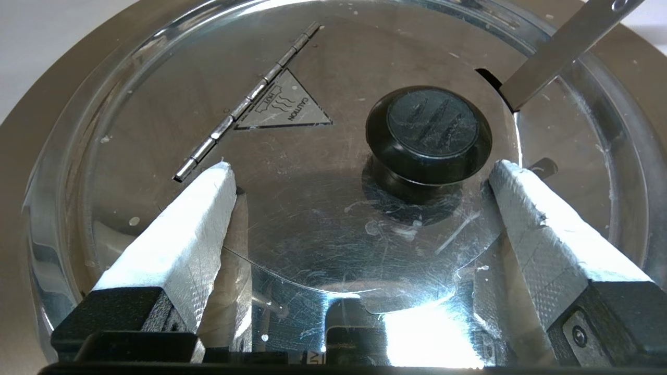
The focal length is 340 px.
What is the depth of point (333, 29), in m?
0.181
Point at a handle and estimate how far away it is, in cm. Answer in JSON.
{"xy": [557, 52], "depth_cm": 13.8}
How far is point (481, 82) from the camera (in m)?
0.157
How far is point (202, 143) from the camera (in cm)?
14.5
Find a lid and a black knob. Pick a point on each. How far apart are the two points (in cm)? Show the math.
Lid: at (323, 229), depth ~ 12.3 cm
Black knob: at (429, 132), depth ~ 11.5 cm
Difference across the image ~ 5.0 cm
Depth difference = 12.3 - 11.5 = 0.8 cm
Distance = sqrt(difference across the image**2 + depth difference**2) = sqrt(5.0**2 + 0.8**2) = 5.1 cm
